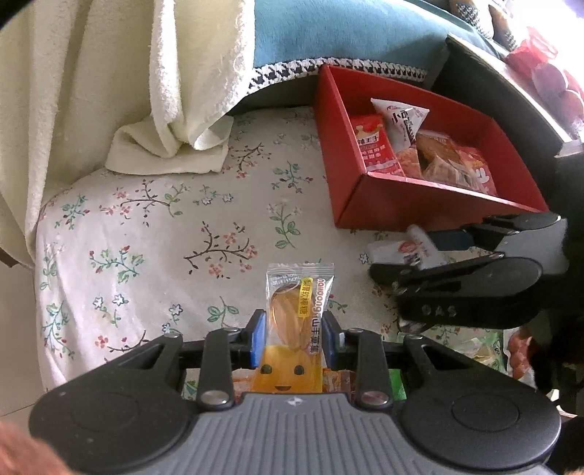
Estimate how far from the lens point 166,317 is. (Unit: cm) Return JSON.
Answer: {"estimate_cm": 17.3}
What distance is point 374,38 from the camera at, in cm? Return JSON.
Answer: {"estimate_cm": 24.9}
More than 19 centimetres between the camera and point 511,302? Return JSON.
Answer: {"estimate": false}
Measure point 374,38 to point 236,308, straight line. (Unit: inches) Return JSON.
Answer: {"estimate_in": 13.5}
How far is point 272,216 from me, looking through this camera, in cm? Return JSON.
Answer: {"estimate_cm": 22.8}
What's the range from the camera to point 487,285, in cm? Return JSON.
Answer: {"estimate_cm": 11.1}
